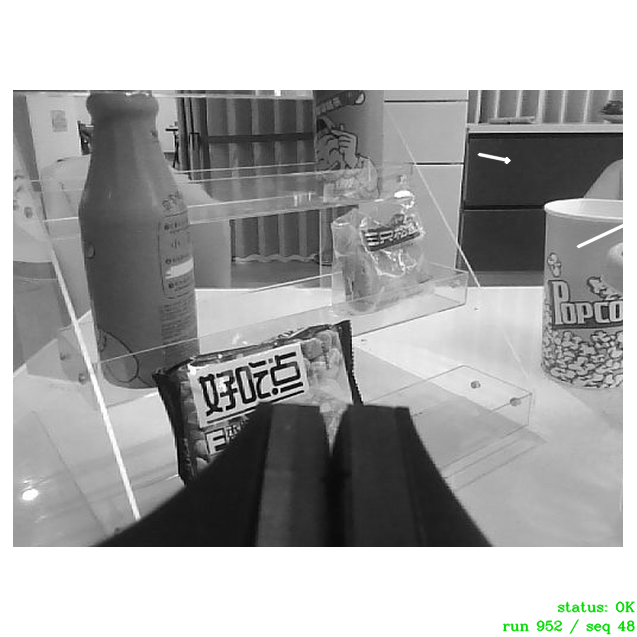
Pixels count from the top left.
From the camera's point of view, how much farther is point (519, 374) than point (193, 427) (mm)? Point (519, 374) is 277 mm farther back.
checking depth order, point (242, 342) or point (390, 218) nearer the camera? Point (242, 342), it seems.
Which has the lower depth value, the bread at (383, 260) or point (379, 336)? Pretty sure it's the bread at (383, 260).
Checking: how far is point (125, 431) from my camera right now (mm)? 530 mm from the camera.
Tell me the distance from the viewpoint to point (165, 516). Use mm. Roughly 78 mm.
